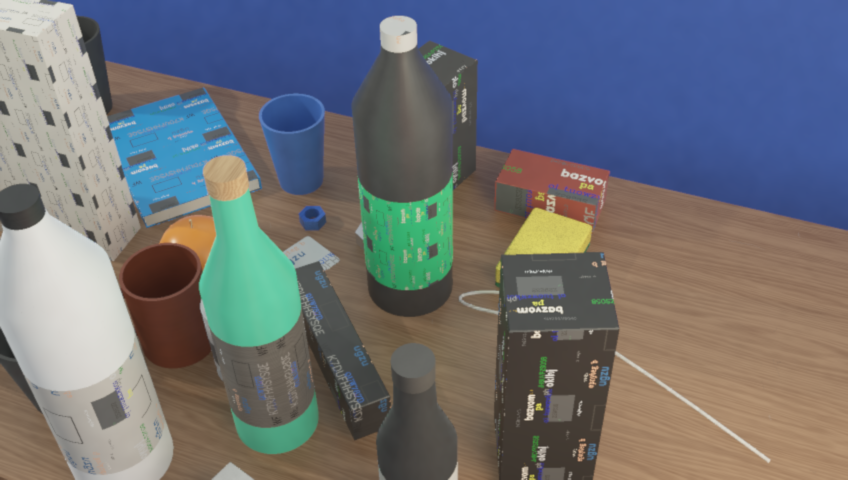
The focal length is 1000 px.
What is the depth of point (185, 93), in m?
1.252
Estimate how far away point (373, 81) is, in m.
0.837
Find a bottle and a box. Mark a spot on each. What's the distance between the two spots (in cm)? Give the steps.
Bottle: at (77, 345), depth ~ 72.2 cm
Box: at (550, 187), depth ~ 107.0 cm
Offset across the image ~ 41.0 cm
Depth offset = 107.0 - 72.2 = 34.8 cm
Total distance = sqrt(offset across the image**2 + depth offset**2) = sqrt(41.0**2 + 34.8**2) = 53.8 cm
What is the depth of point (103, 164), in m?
1.008
